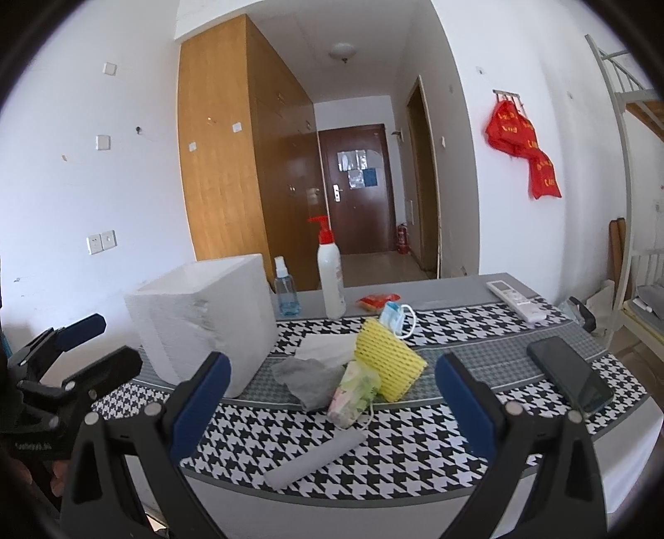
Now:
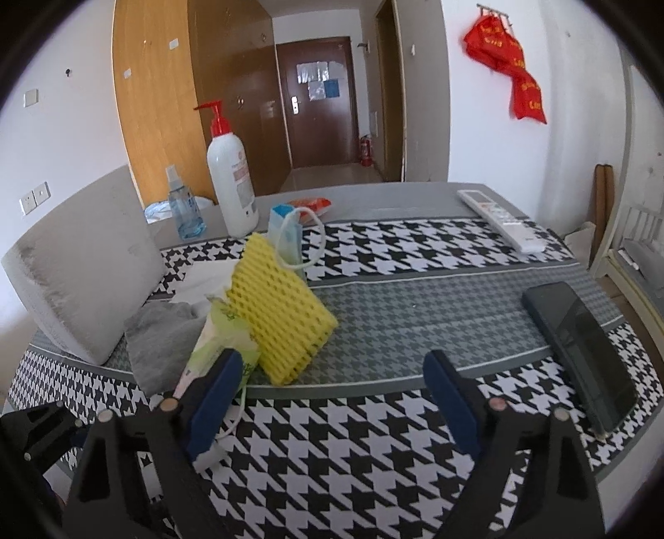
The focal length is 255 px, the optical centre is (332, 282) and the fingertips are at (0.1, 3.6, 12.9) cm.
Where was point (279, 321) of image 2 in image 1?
[392, 365]
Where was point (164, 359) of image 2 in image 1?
[320, 387]
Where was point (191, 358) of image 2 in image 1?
[343, 385]
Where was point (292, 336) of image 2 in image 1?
[401, 372]
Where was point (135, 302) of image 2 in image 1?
[262, 356]
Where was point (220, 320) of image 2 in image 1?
[362, 365]
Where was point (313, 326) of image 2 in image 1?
[415, 366]
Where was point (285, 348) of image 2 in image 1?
[397, 379]
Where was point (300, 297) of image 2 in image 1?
[406, 352]
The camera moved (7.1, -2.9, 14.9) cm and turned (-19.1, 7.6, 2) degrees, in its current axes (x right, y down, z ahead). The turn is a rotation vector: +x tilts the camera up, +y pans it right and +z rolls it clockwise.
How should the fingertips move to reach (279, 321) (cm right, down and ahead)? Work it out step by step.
In image 1: (392, 365)
Lens distortion: too large to triangulate
Depth by eye: about 16.7 cm
Right of the camera: about -3.6 cm
Down from the camera: about 2.7 cm
Offset = (right, down, depth) - fingertips = (-3.6, 2.7, 16.7) - (0.1, 3.6, 12.9) = (-3.7, -0.9, 3.8) cm
Would closing now pinch that exact spot? no
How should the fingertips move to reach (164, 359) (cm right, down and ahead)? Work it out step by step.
In image 1: (320, 387)
Lens distortion: too large to triangulate
Depth by eye: about 14.8 cm
Right of the camera: about -12.1 cm
Down from the camera: about 5.6 cm
Offset = (right, down, depth) - fingertips = (-12.1, 5.6, 14.8) - (0.1, 3.6, 12.9) = (-12.2, 2.0, 1.9) cm
Would closing now pinch that exact spot? no
